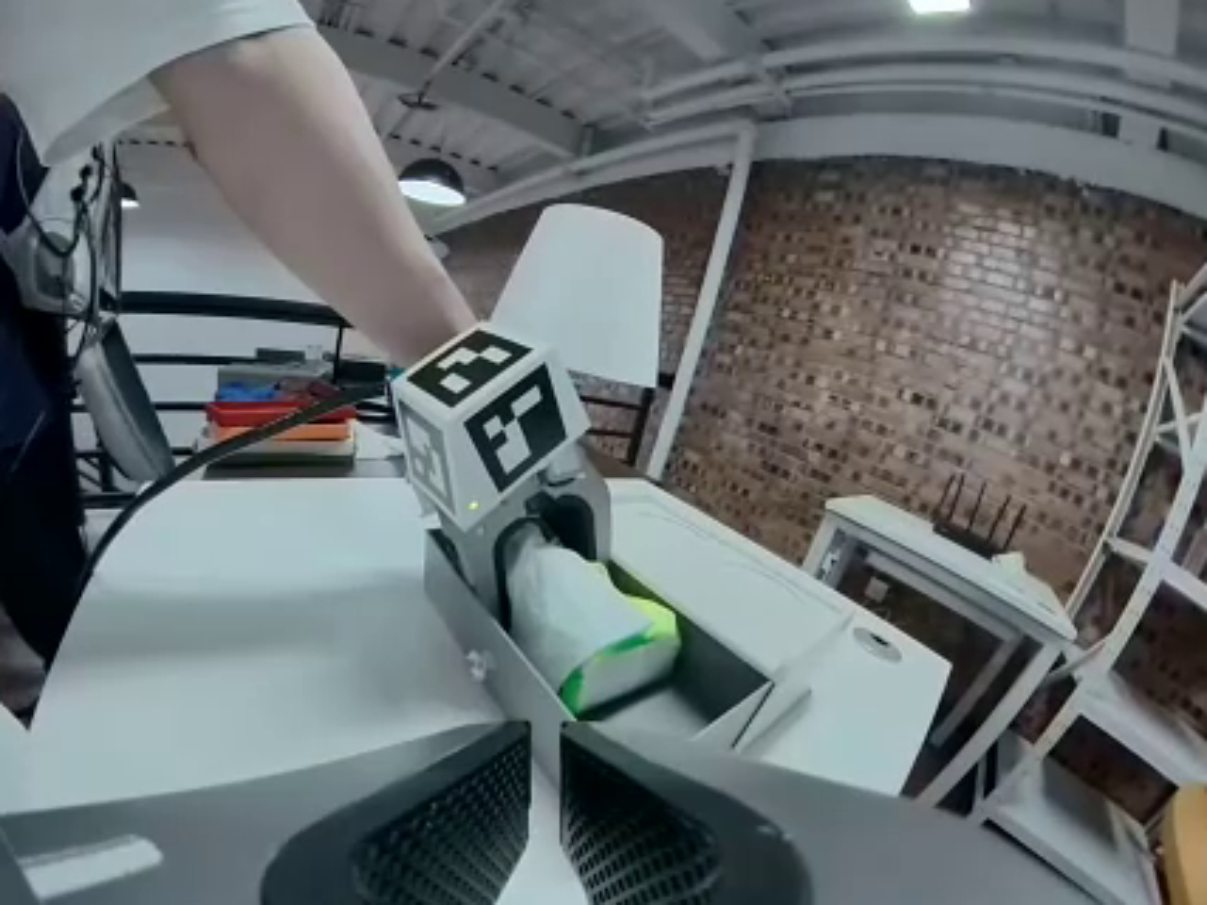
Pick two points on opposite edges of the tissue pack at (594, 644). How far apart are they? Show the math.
True size ~ 11.8 cm
Edges: (505, 582), (651, 684)
Size in pixels = sqrt((651 - 505)**2 + (684 - 582)**2) = 178 px
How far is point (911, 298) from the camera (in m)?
1.44
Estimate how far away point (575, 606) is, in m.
0.25
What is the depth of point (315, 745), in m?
0.20
